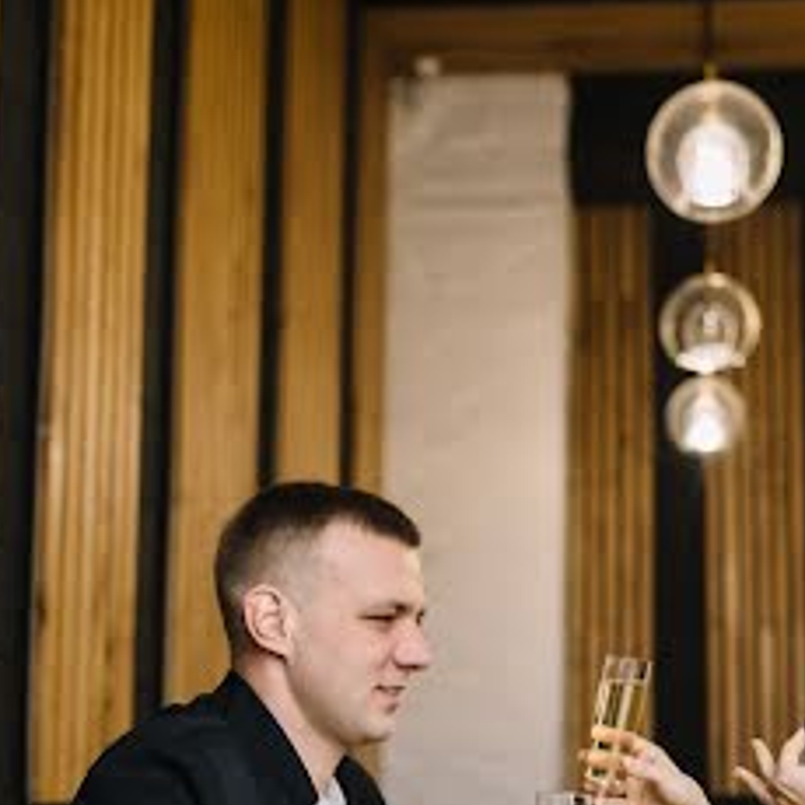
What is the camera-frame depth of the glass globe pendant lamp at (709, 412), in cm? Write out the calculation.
Edge pixels: (704, 375), (704, 460)
Real span across the view ≈ 29.8 cm
Apparent span = 460 − 375 = 85 px
Focal length ≈ 1680 px
Distance = focal length × real span / apparent span = 1680 × 29.8 / 85 = 589.0 cm
